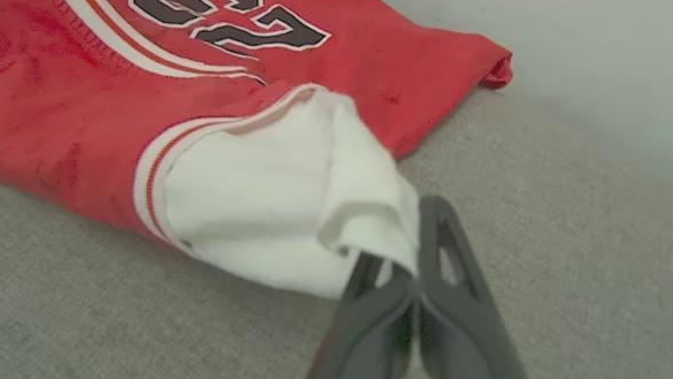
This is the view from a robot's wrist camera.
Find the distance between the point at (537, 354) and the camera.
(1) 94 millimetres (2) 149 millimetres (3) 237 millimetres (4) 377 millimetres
3
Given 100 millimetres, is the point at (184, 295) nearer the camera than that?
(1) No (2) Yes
1
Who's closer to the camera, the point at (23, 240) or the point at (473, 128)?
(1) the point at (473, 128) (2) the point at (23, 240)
2
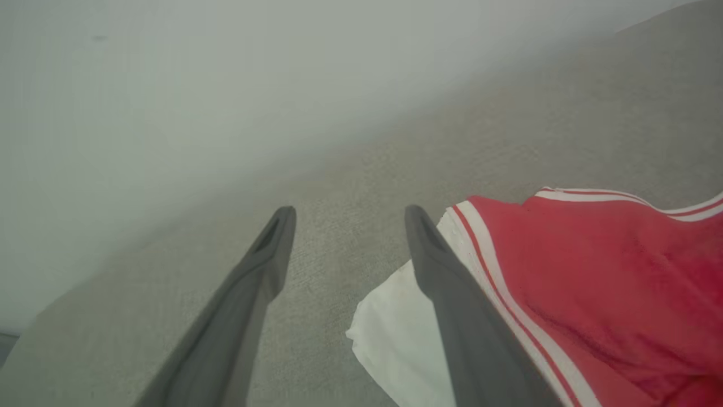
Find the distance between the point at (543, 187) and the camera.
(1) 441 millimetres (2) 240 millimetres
2
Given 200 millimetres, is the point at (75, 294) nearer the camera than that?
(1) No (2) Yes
1
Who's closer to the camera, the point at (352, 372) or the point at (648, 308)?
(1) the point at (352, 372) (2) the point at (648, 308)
2
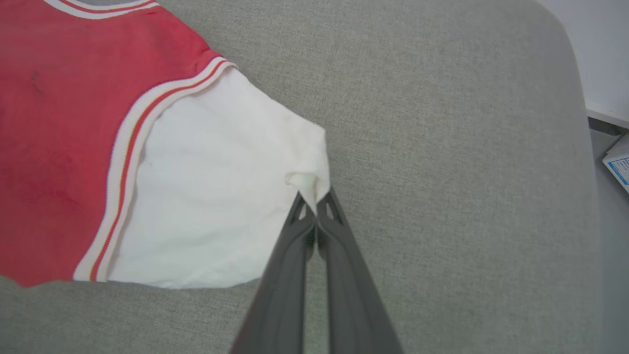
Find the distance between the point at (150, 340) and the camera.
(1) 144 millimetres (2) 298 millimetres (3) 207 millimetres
1
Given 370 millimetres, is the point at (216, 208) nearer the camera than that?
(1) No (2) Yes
2
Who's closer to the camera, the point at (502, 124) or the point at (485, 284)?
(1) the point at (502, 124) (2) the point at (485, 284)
2
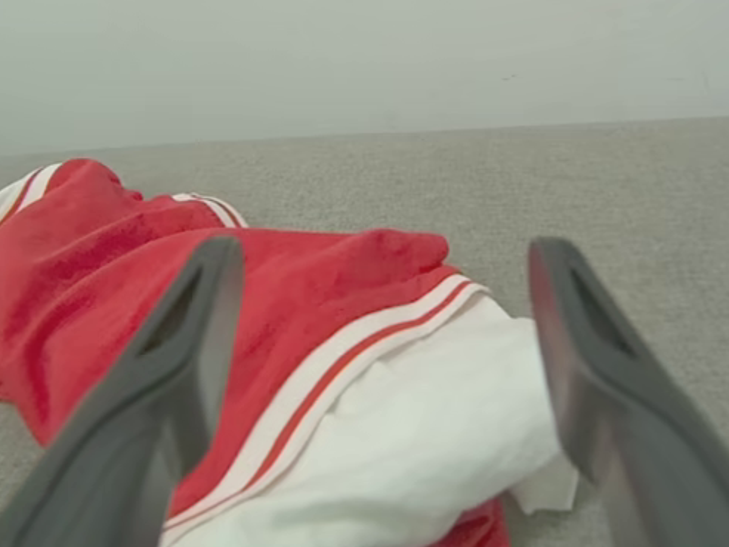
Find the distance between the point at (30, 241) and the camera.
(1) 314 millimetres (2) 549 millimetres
1
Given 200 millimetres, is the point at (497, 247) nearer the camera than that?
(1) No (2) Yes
1
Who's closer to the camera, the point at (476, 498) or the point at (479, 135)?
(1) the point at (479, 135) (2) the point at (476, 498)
2
